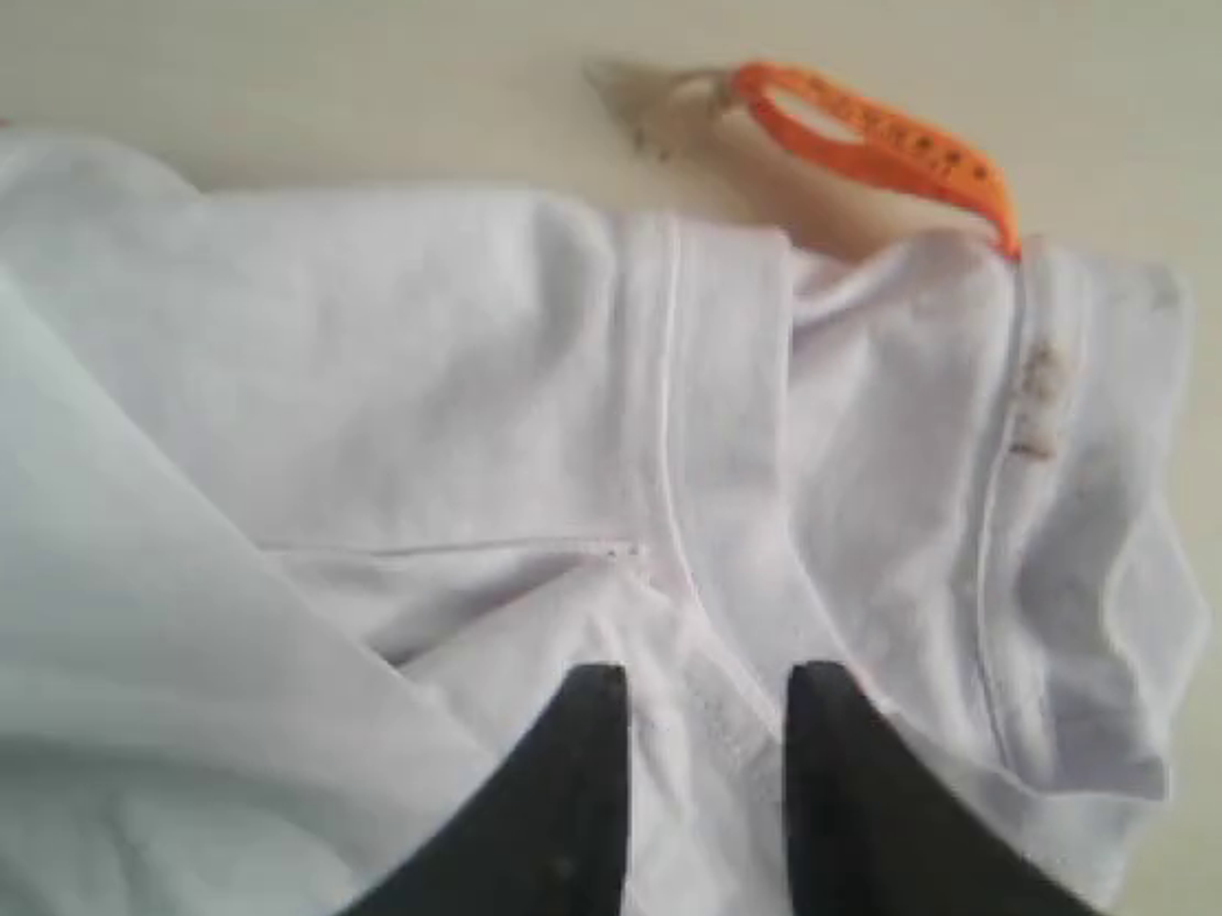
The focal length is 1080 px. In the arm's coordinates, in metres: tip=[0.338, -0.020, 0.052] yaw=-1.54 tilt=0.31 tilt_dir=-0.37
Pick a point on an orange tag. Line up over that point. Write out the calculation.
Orange tag: at (908, 155)
Spot straight below the gripper: (663, 621)
Offset right in the picture ≈ 0.035 m
Offset up in the picture ≈ 0.074 m
Picture right, in the arm's axes = (cos(yaw), sin(yaw)) = (cos(-1.54), sin(-1.54)) = (0.031, -1.000)
Picture up, in the arm's axes = (-sin(yaw), cos(yaw)) = (1.000, 0.031)
Move = offset right · picture right + offset up · picture up = 0.035 · (0.031, -1.000) + 0.074 · (1.000, 0.031) = (0.075, -0.033) m
New position = tip + move = (0.338, -0.020) + (0.075, -0.033) = (0.413, -0.053) m
Length of the move = √(0.075² + (-0.033)²) = 0.082 m
Lined up before moving (within 0.02 m)? 0.082 ≥ 0.02, so no
